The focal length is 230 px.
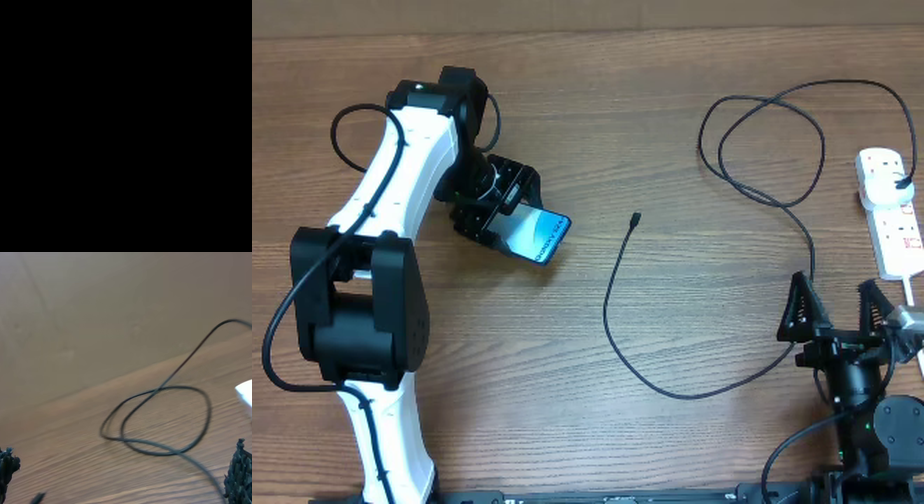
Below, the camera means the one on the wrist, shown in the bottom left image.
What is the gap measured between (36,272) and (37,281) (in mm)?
21

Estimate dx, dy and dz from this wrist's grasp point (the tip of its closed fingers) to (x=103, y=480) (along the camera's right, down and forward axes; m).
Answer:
(-0.032, 0.119, 0.244)

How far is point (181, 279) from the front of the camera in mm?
549

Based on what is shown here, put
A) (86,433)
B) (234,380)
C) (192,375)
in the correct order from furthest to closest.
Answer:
(192,375) > (86,433) > (234,380)

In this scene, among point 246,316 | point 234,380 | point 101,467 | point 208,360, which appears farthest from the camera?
point 246,316

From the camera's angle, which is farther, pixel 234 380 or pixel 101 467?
pixel 234 380

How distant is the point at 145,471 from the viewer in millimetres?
325

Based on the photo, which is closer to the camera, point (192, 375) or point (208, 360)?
point (192, 375)

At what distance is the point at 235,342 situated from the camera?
56.8 cm

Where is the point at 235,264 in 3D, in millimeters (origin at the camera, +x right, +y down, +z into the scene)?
(259, -269, 536)

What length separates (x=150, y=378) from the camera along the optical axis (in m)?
0.57

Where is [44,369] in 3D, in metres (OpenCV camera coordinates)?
(-0.233, -0.023, 0.644)

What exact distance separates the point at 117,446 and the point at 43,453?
0.17m

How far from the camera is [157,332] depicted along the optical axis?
602 mm

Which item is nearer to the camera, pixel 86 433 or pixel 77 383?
pixel 86 433

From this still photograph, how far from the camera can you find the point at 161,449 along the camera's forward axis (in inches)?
13.79

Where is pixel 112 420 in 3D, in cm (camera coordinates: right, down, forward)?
(-2.7, 8.7, 46.6)

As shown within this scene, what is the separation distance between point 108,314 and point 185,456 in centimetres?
40.2

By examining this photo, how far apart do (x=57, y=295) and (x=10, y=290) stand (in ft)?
0.39

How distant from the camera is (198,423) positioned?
368 millimetres

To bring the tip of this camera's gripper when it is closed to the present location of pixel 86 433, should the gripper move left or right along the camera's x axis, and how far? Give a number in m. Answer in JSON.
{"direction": "left", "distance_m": 0.079}

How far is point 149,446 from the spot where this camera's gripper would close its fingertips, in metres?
0.28

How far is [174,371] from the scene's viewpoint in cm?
55.4

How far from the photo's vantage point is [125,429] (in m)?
0.42

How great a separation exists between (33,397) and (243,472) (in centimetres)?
67.4

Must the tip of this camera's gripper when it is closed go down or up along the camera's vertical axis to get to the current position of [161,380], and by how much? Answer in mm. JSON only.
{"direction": "up", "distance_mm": 29}

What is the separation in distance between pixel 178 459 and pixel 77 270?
47.3 centimetres
